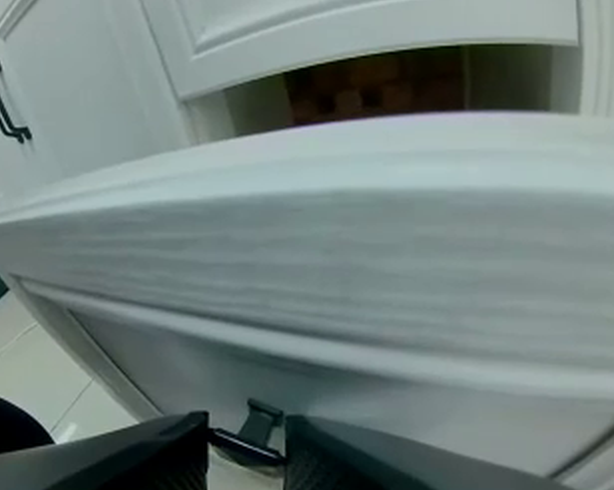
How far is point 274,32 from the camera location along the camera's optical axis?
19.0cm

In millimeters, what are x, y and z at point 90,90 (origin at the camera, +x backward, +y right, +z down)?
(-250, -217, -169)

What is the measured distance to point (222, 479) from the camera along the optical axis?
0.33m

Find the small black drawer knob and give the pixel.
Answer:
(258, 427)

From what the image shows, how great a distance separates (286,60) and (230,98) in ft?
0.40

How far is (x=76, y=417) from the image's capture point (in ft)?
1.37

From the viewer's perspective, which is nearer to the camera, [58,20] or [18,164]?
[58,20]

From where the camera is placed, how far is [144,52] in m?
0.22

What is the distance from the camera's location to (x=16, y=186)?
39.4cm

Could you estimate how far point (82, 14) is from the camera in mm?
202

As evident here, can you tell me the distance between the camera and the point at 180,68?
0.22m

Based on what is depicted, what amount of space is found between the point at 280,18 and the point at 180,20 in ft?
0.27

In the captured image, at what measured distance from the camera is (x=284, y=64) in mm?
202

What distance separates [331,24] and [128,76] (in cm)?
18.8

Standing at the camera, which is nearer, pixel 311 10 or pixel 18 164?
pixel 311 10

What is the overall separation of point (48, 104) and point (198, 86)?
9.06 inches

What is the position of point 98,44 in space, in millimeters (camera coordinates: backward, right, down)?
(-218, -187, -198)
